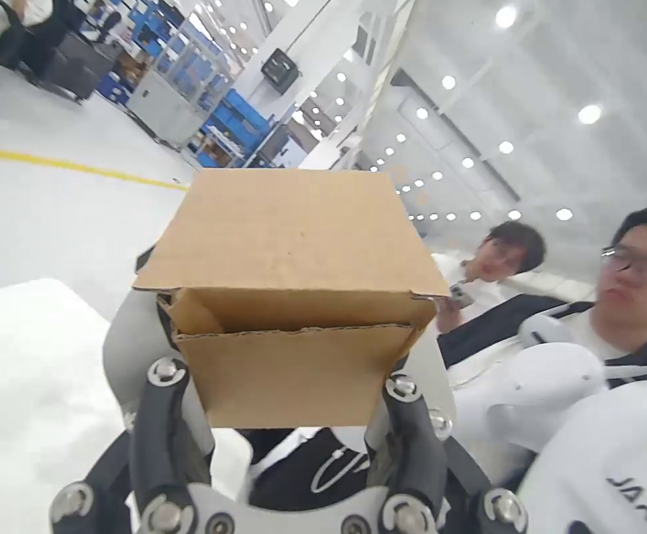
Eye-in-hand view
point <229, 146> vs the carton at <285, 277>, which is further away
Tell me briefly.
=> For point <229, 146> versus the carton at <285, 277>, the deeper object is point <229, 146>.
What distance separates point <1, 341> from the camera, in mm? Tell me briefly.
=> In camera coordinates, point <1, 341> has a depth of 436 millimetres.
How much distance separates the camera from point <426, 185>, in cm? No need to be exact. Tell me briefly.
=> Measured from the camera, point <426, 185> is 795 centimetres away.
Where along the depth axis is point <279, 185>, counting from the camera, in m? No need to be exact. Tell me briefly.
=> Along the camera's viewing axis, point <279, 185> is 0.13 metres out.
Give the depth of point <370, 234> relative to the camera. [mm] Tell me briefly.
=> Point <370, 234> sits 106 millimetres from the camera.
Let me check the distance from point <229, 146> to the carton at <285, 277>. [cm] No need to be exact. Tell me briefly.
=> The direct distance between point <229, 146> and the carton at <285, 277> works out to 720 centimetres.
